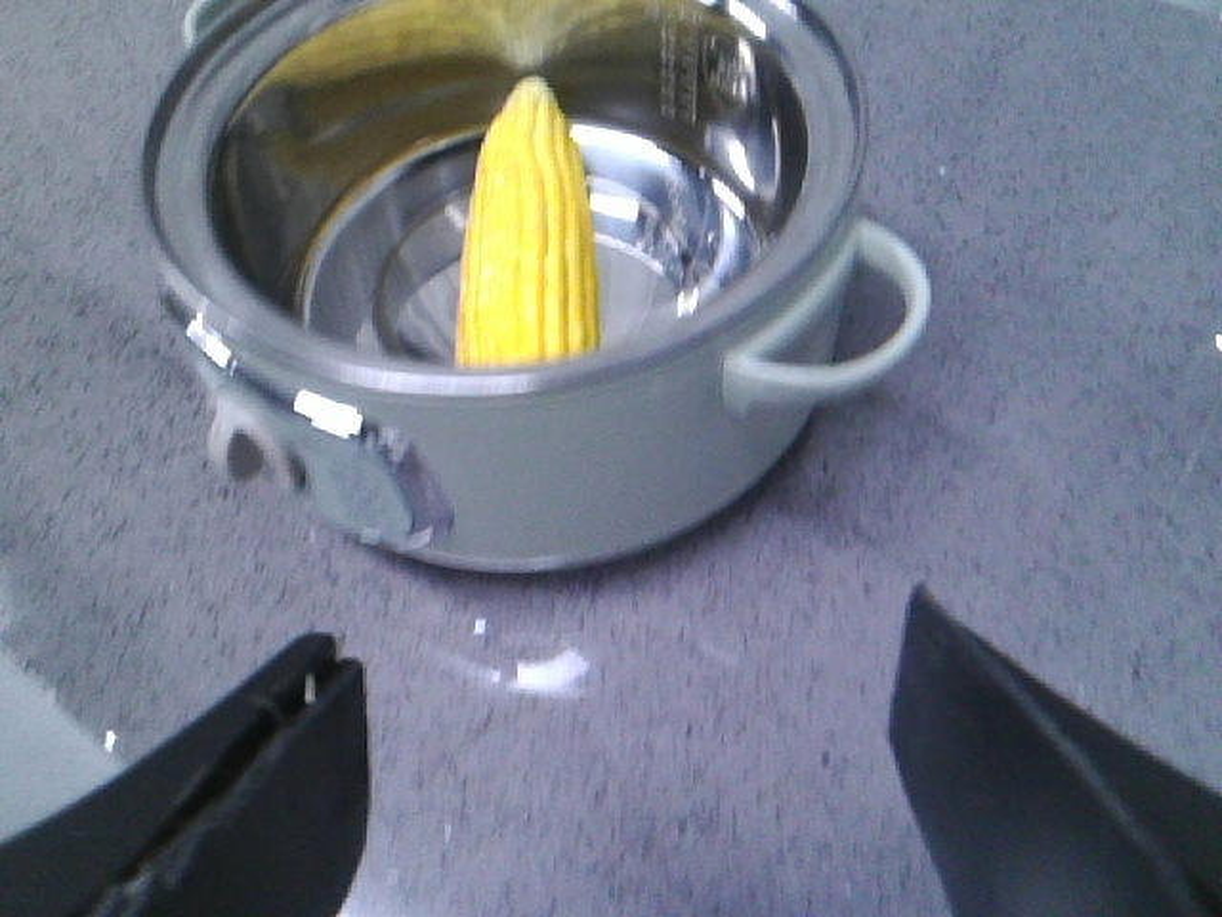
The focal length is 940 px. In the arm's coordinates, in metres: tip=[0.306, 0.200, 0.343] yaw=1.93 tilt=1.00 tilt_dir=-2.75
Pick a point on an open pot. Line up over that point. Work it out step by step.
Open pot: at (592, 459)
Going straight down, the gripper lands: below the picture
Error right in the picture ≈ -0.015 m
Error up in the picture ≈ 0.117 m
Picture right, in the arm's axes = (cos(yaw), sin(yaw)) = (cos(1.93), sin(1.93)) = (-0.352, 0.936)
Picture up, in the arm's axes = (-sin(yaw), cos(yaw)) = (-0.936, -0.352)
Move = error right · picture right + error up · picture up = -0.015 · (-0.352, 0.936) + 0.117 · (-0.936, -0.352) = (-0.104, -0.055) m
Target = tip + move = (0.306, 0.200) + (-0.104, -0.055) = (0.202, 0.145) m
Length of the move = √((-0.104)² + (-0.055)²) = 0.118 m
Lined up before moving (within 0.02 m)? 0.118 ≥ 0.02, so no
